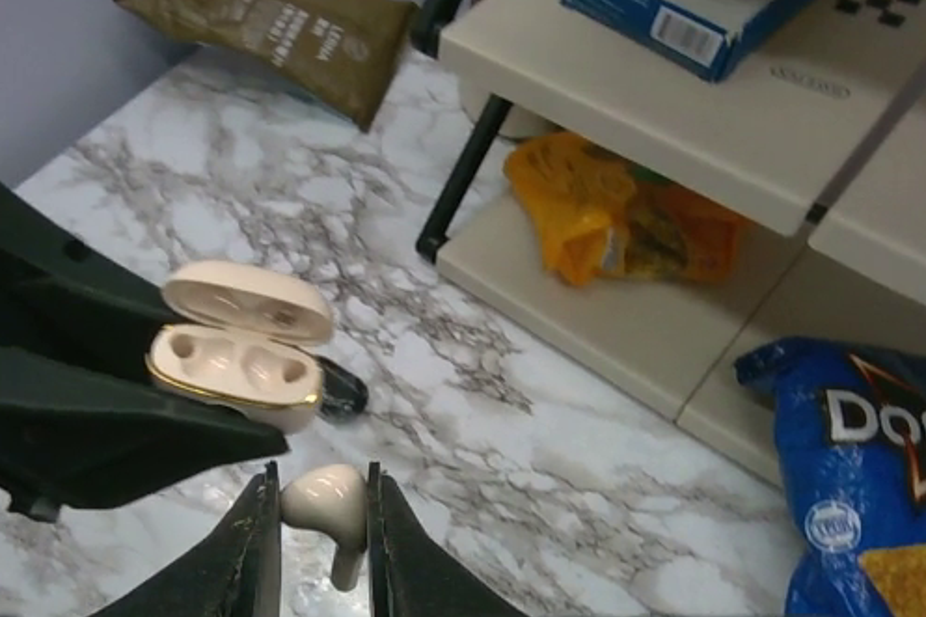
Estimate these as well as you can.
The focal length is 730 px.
Estimate the camera's range to the case at (237, 368). No need to be exact. Say it as you would aloud.
twenty-two centimetres

depth from camera for the cream-white earbud at (326, 500)
No need to be exact. Say it as you would aloud.
thirteen centimetres

Before the grasp: does the case at (237, 368) fit within a 10 centimetres grip aperture? (yes/no)
yes

What is the true 3D distance from the case at (237, 368) to the cream-white earbud at (326, 500)? No need to be exact. Say it as you would aloud.
ten centimetres

